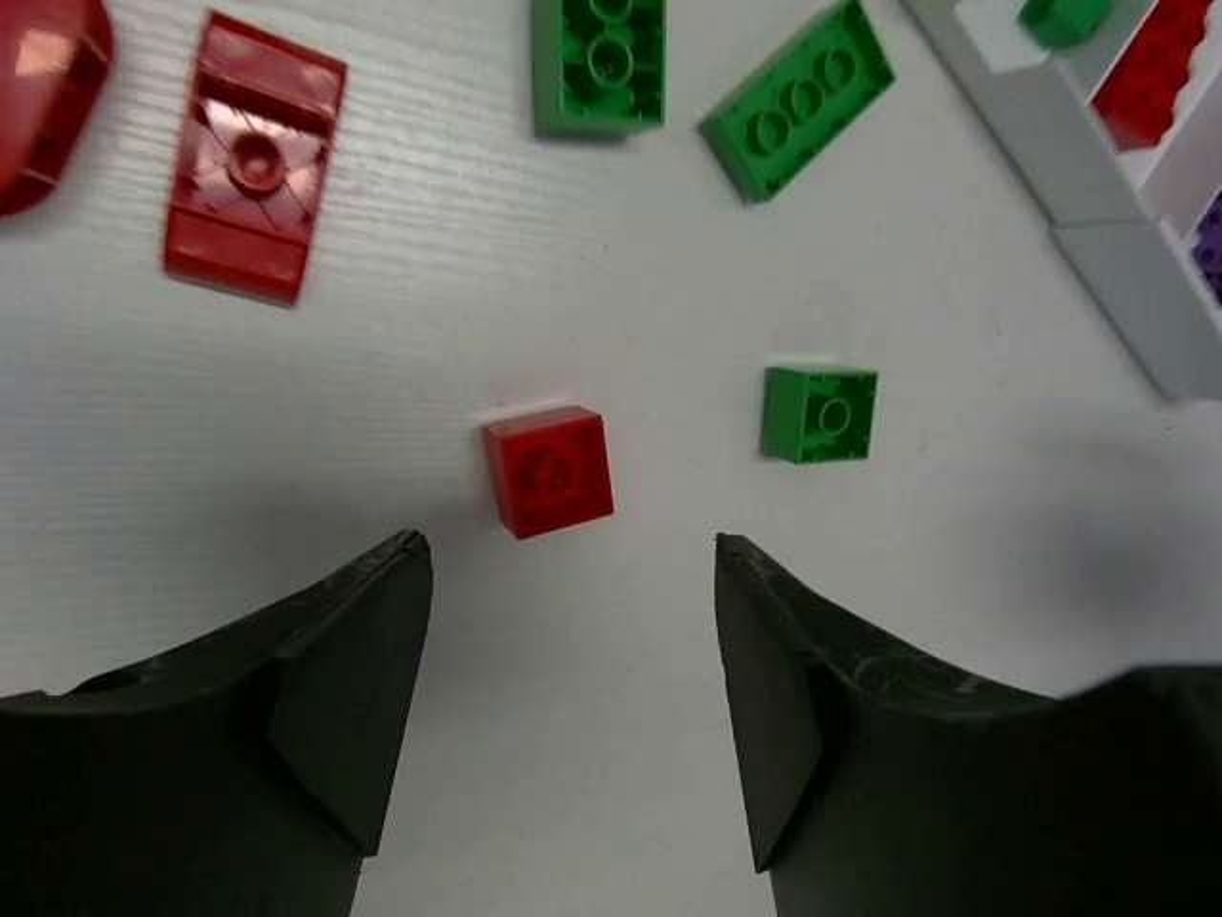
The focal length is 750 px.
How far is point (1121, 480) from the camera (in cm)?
36.7
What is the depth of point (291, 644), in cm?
8.8
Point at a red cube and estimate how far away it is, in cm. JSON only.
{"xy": [548, 467], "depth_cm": 22.3}
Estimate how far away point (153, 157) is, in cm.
18.2
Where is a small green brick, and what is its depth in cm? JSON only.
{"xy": [821, 409], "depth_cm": 25.5}
